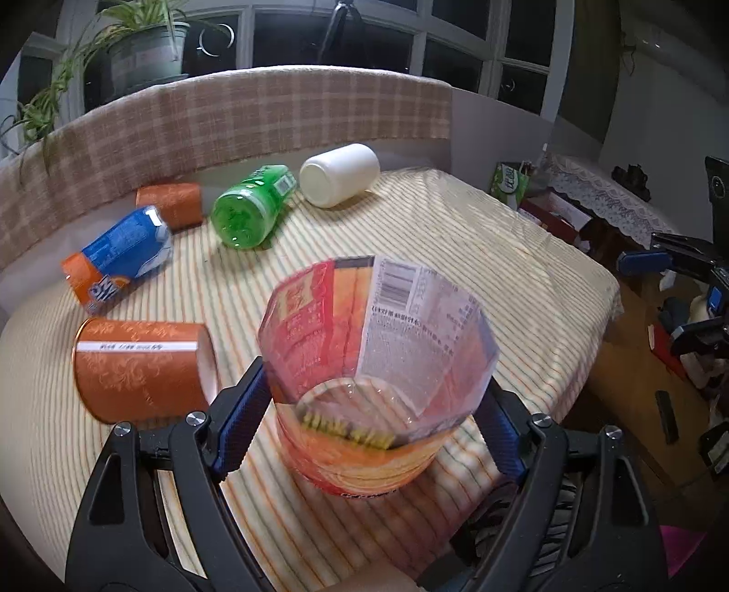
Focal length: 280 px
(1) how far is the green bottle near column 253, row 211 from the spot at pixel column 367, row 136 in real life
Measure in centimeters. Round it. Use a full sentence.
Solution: In the real scene, the spot at pixel column 367, row 136 and the green bottle near column 253, row 211 are separated by 28 centimeters, point to point.
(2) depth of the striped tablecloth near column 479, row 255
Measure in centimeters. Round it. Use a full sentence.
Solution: In camera coordinates, the striped tablecloth near column 479, row 255 has a depth of 30 centimeters.
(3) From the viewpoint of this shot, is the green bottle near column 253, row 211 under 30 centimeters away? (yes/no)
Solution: Yes.
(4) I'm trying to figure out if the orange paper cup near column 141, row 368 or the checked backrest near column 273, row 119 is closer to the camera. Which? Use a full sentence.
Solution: Between the orange paper cup near column 141, row 368 and the checked backrest near column 273, row 119, the one that comes first in depth is the orange paper cup.
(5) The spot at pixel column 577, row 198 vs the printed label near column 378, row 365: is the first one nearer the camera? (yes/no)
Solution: No.
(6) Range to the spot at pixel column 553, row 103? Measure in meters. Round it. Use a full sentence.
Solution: The camera sees the spot at pixel column 553, row 103 at a depth of 1.18 meters.
